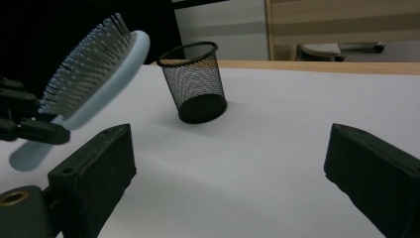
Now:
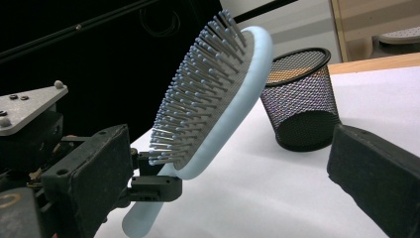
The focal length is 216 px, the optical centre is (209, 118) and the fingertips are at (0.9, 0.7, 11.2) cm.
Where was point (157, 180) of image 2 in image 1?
[46, 126]
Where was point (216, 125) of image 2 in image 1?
[99, 90]
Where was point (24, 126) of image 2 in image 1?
out of view
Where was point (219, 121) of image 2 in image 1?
[102, 88]
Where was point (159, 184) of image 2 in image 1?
[48, 129]
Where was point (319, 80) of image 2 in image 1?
[208, 67]
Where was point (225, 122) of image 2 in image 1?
[106, 89]
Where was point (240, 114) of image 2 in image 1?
[119, 84]
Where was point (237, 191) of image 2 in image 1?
[139, 153]
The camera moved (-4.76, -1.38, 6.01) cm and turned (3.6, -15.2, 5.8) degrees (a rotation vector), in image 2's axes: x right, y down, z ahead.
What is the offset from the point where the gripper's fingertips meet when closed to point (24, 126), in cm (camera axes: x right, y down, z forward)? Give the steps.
Match in image 1: out of view, so can't triangulate
Depth: about 15.2 cm
Right of the camera: about -13.2 cm
Down from the camera: about 0.6 cm
Offset = (right, down, depth) - fingertips = (-13.2, 0.6, 15.2) - (0.9, 0.7, 11.2) = (-14.1, -0.1, 4.0) cm
Is that point where the fingertips would close? no
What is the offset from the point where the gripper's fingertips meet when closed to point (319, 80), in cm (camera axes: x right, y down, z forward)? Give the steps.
Match in image 1: (208, 67)
Lens distortion: small
Corrected for the turn = (208, 67) rotated by (-3.6, 15.2, -5.8) degrees = (261, 77)
Shift in x = 261 - 319 = -58 px
Pixels from centre = 261 - 209 = 52 px
Depth = (focal length * move right - pixels from centre * move ahead) / shift = (216 * (-4.76) - 52 * 6.01) / (-58) = (-1028.16 - 312.52) / (-58) = -1340.68 / (-58) = 23.1 cm
Right of the camera = (x - centre x) * depth / focal length = (319 - 209) * 23.1 / 216 = 11.8 cm
Down from the camera = (y - centre y) * depth / focal length = (80 - 118) * 23.1 / 216 = -4.1 cm
Offset = (right, down, depth) - fingertips = (11.8, -4.1, 23.1) - (0.9, 0.7, 11.2) = (10.9, -4.8, 11.9) cm
Is that point where the fingertips would close? no
